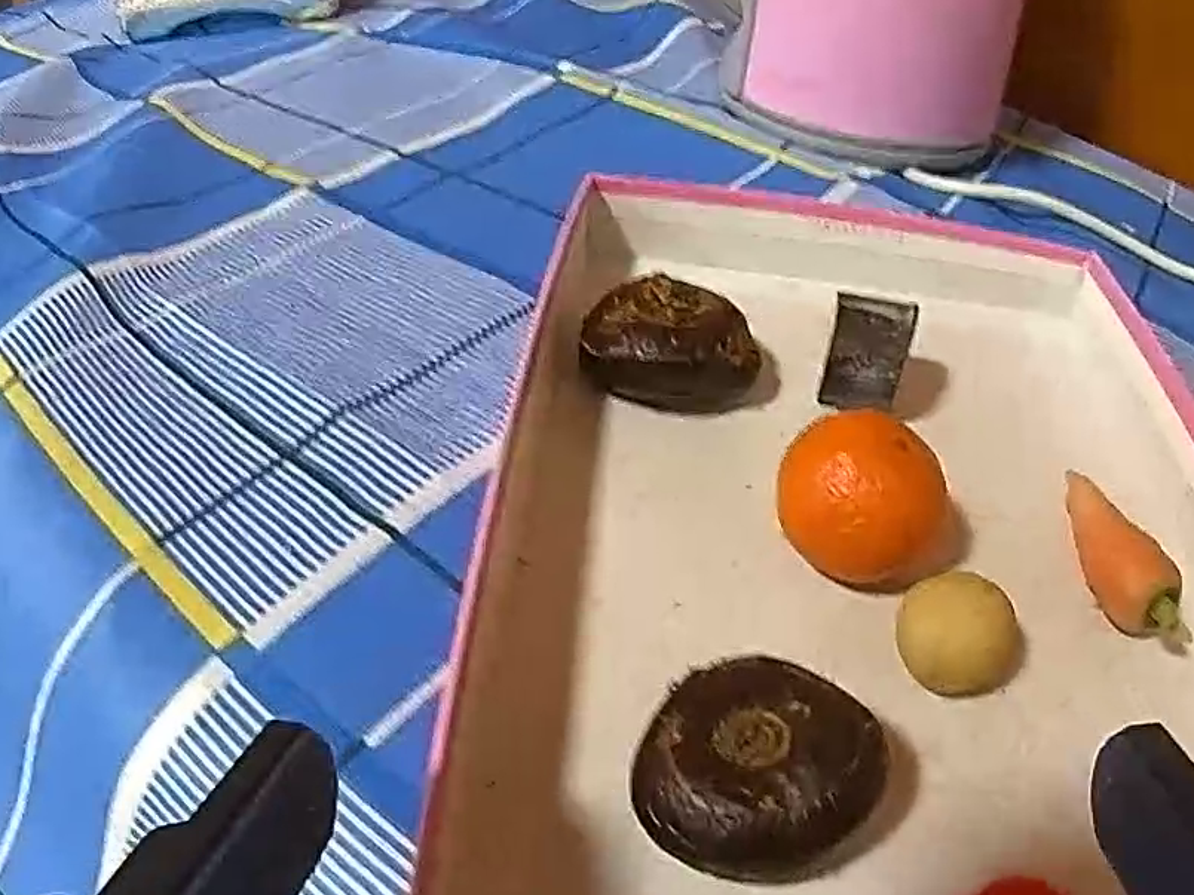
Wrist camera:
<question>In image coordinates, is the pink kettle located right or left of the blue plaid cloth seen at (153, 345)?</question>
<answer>right</answer>
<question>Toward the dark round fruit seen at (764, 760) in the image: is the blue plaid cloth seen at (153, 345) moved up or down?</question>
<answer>down</answer>
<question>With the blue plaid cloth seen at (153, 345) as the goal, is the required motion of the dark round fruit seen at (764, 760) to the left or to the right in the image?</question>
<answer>left</answer>
